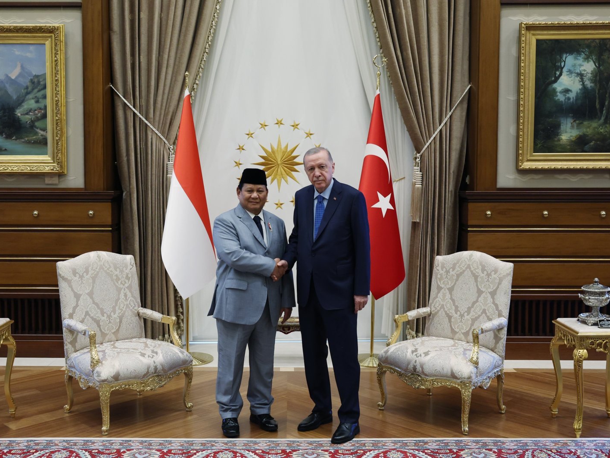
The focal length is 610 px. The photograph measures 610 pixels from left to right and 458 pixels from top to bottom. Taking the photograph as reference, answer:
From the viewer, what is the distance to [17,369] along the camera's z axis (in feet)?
15.9

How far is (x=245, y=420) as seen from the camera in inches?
151

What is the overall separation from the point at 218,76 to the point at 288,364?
264 cm

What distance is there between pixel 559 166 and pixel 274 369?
293 cm

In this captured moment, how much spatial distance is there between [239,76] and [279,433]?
3.29m

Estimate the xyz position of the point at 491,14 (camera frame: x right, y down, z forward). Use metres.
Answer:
(1.56, -1.78, 5.14)

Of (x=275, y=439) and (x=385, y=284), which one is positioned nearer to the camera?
(x=275, y=439)

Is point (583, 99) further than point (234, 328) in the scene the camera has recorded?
Yes

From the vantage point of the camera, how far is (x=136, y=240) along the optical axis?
5290mm

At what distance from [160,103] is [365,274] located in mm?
2755

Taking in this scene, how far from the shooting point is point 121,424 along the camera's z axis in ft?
12.4

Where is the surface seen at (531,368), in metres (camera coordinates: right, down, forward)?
(1.84, 1.13, 5.01)

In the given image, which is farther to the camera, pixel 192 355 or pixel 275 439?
pixel 192 355

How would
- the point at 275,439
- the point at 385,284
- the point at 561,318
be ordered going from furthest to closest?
1. the point at 385,284
2. the point at 561,318
3. the point at 275,439

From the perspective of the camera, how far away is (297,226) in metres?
3.74

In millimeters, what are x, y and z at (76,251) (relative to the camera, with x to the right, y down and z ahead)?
(-1936, 191, 5140)

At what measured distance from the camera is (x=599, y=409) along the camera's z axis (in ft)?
13.3

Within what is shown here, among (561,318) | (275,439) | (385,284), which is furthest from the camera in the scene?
(385,284)

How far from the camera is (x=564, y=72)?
5.17 metres

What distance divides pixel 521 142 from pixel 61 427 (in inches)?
162

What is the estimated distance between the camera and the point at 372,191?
4972mm

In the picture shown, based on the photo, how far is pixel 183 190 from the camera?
4842 mm

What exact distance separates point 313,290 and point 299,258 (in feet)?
0.68
